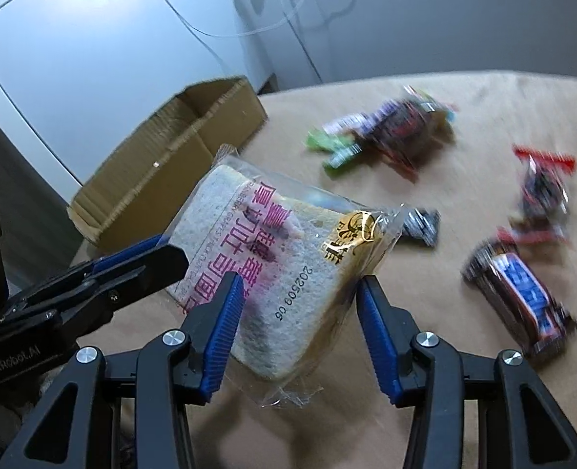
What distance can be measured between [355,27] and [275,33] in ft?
0.74

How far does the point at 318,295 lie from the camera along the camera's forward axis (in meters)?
0.11

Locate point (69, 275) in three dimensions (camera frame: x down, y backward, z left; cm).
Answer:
(2.9, -14.9, 13.5)

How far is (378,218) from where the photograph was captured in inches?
4.40

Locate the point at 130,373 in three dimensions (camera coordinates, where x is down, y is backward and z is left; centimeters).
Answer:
(3.8, -6.7, 4.2)

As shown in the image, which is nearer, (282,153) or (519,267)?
(519,267)

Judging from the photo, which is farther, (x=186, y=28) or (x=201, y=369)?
(x=186, y=28)

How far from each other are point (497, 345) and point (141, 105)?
592 mm

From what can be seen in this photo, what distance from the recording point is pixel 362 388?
5.92 inches

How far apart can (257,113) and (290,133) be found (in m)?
0.06

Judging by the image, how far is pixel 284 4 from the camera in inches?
23.67

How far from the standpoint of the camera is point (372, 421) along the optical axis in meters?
0.14

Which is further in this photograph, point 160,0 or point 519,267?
point 160,0

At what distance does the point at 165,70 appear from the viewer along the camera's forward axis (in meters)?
0.49

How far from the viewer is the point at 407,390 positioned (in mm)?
64

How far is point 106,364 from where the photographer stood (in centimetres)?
6.8

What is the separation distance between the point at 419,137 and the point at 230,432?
0.25 metres

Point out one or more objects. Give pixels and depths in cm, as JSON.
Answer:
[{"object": "brown-and-blue candy bar", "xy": [519, 292], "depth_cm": 12.3}]
